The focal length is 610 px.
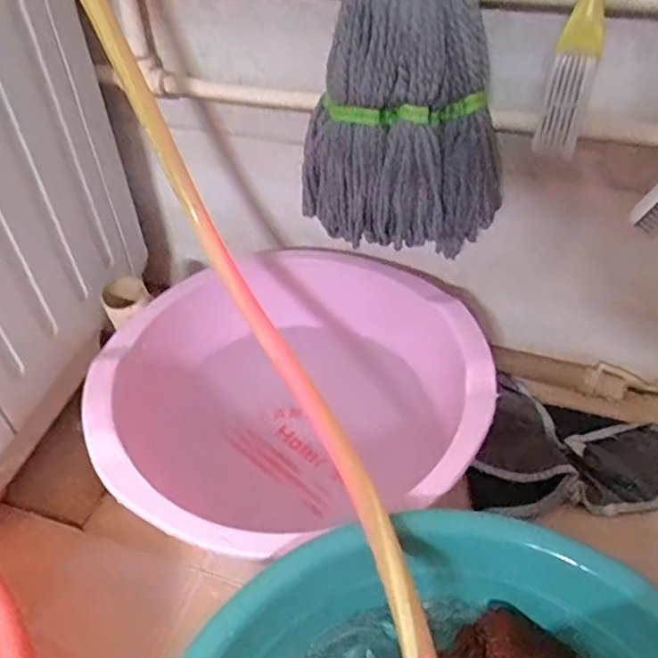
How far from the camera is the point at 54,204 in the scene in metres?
0.630

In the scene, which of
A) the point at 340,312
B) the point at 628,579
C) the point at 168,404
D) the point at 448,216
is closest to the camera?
the point at 628,579

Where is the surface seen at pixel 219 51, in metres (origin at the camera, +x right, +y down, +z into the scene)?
(-0.118, -0.299, 0.659)

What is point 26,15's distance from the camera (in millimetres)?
544

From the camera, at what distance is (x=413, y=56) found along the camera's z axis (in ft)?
1.581

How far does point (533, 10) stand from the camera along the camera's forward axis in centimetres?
52.4

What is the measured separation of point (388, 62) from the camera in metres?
0.493

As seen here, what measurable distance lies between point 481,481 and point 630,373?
26.1 centimetres

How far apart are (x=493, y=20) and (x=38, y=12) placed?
418mm

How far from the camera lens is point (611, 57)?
1.798ft

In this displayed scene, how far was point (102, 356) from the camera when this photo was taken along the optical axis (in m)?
0.640

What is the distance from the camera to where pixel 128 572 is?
0.648 meters

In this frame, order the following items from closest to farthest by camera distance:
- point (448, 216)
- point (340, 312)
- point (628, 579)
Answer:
point (628, 579)
point (448, 216)
point (340, 312)

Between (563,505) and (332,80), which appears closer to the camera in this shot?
(332,80)

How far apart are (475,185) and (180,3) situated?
36.0 cm

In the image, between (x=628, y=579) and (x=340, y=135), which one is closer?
(x=628, y=579)

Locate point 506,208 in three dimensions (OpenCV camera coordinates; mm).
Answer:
(204, -139, 704)

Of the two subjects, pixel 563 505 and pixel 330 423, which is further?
pixel 563 505

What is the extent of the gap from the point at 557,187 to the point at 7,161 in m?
0.541

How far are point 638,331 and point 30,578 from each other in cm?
75.7

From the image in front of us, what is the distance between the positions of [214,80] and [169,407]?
0.368m

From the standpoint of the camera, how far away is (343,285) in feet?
2.483

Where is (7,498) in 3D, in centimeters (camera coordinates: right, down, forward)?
(-37.8, 20.0, 72.0)
